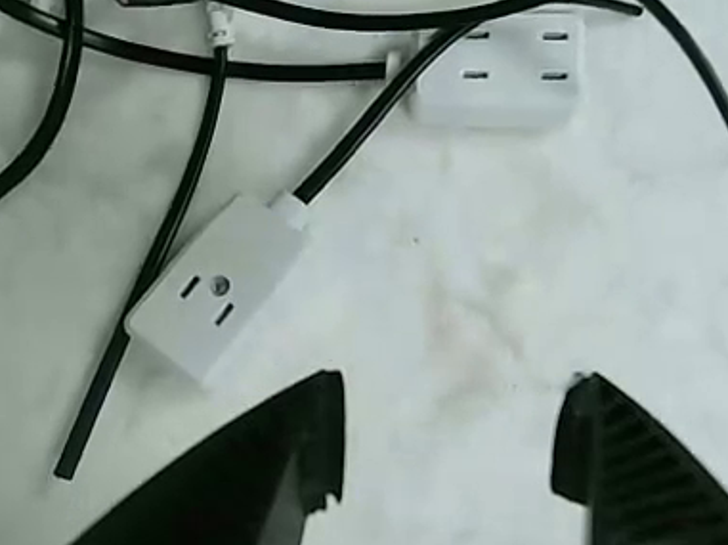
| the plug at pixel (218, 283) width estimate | 1.0 inches |
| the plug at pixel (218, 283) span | 2.0 inches |
